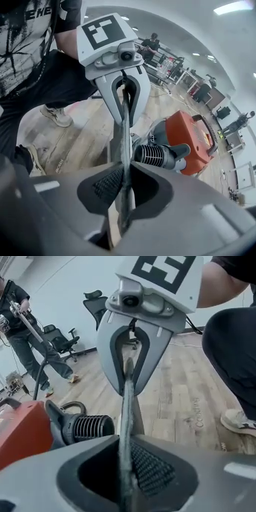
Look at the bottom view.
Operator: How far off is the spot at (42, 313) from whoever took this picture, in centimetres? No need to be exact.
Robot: around 243 cm
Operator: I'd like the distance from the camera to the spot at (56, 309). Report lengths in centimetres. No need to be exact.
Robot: around 230 cm
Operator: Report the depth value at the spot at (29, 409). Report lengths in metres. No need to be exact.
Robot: around 0.16 m
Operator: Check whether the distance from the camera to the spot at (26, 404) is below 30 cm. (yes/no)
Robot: yes
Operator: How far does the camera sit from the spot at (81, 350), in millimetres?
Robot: around 2839 mm
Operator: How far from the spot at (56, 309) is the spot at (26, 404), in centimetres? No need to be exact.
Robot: around 337 cm
